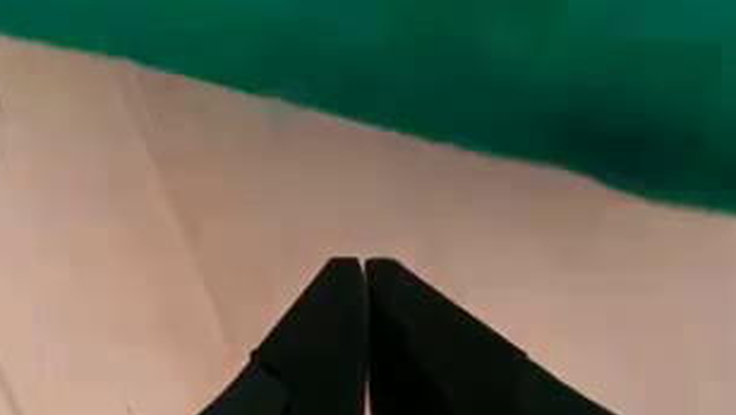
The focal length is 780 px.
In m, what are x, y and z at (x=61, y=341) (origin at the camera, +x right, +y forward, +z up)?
(-0.062, 0.154, -0.027)

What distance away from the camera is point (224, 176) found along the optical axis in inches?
5.52

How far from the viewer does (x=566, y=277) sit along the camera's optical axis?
0.139 metres

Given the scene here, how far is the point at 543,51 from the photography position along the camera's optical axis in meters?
0.119

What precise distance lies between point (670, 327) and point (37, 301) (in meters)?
0.119

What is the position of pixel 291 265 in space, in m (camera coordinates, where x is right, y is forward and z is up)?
(-0.014, 0.144, -0.011)

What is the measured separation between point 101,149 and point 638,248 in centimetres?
9.7

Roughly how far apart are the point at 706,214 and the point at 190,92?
9.0 centimetres

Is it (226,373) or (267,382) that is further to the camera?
(226,373)

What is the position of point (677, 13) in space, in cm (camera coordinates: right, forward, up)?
(4.6, 11.8, 2.9)

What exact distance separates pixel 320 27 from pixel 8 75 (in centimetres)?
6.3

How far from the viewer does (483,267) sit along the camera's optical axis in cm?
14.0

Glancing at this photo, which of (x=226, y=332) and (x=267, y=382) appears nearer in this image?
(x=267, y=382)

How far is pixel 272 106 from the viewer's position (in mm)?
136

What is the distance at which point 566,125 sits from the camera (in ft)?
0.408

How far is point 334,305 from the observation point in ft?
0.284

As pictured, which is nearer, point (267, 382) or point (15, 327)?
point (267, 382)

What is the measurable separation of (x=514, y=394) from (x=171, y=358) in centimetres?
9.9

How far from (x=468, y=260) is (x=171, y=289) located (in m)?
0.056

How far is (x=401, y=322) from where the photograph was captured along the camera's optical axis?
84 mm

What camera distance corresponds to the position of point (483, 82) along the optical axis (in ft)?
0.398
